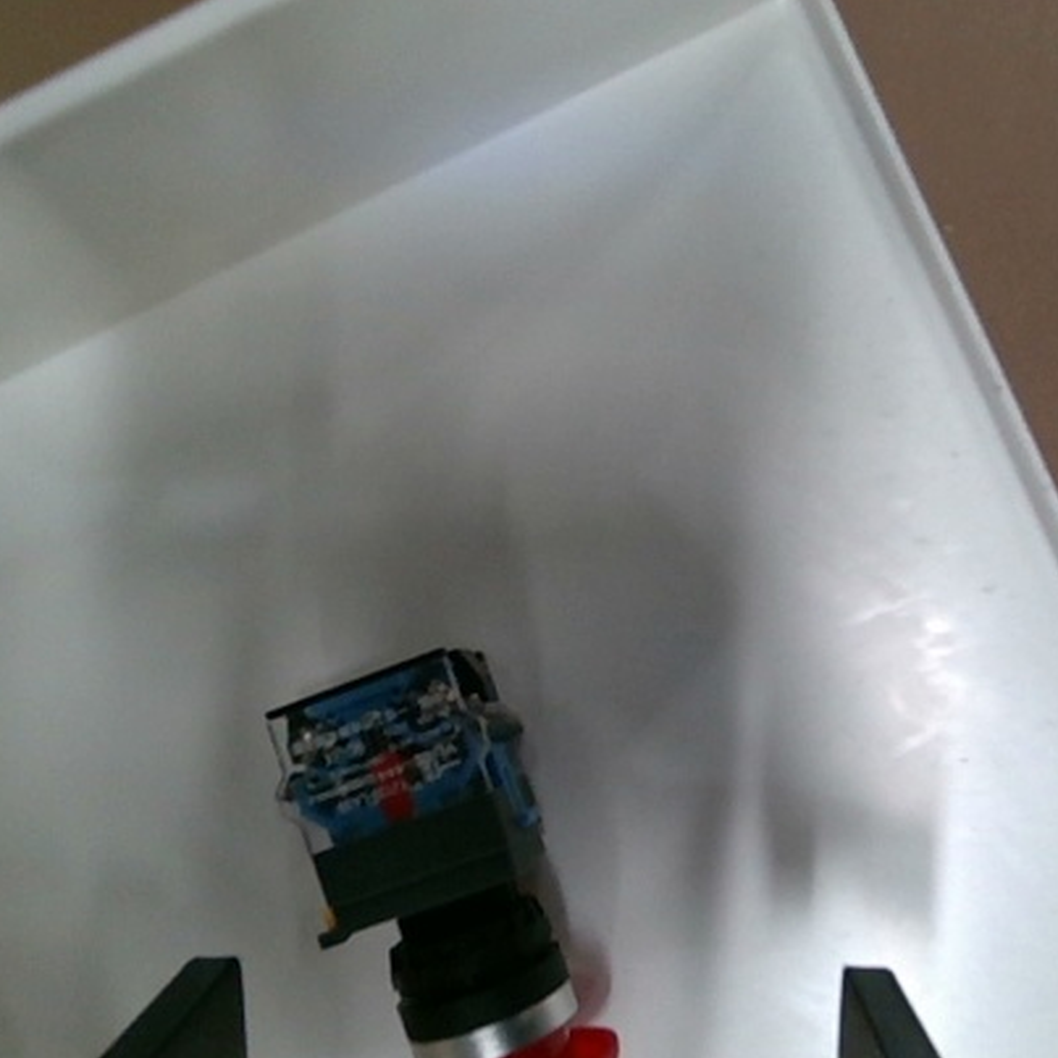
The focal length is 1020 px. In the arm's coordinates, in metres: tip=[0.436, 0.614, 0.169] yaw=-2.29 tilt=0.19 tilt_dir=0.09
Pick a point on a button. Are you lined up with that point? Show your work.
Button: at (426, 896)
Going straight down, the gripper lands at: (553, 986)
Gap right in the picture ≈ -0.020 m
Gap up in the picture ≈ 0.015 m
Picture right, in the arm's axes = (cos(yaw), sin(yaw)) = (cos(-2.29), sin(-2.29)) = (-0.659, -0.752)
Picture up, in the arm's axes = (-sin(yaw), cos(yaw)) = (0.752, -0.659)
Move = gap right × picture right + gap up × picture up = -0.020 × (-0.659, -0.752) + 0.015 × (0.752, -0.659) = (0.024, 0.005) m
New position = tip + move = (0.436, 0.614) + (0.024, 0.005) = (0.460, 0.619) m
Distance to move = √(0.024² + 0.005²) = 0.025 m
Lined up (within 0.02 m)? 0.025 ≥ 0.02, so no
